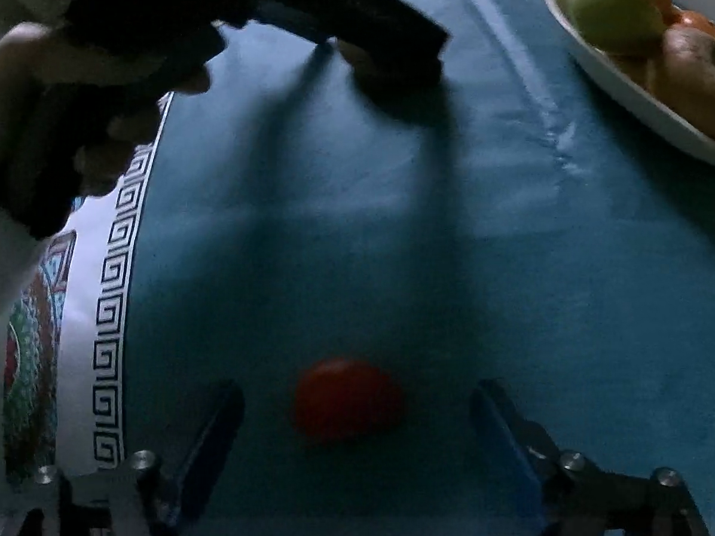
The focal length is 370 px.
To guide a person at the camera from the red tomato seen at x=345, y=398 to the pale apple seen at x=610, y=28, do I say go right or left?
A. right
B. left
A
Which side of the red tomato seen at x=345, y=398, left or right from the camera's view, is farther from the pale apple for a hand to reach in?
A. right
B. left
B
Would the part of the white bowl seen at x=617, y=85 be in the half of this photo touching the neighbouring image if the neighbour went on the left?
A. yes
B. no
B
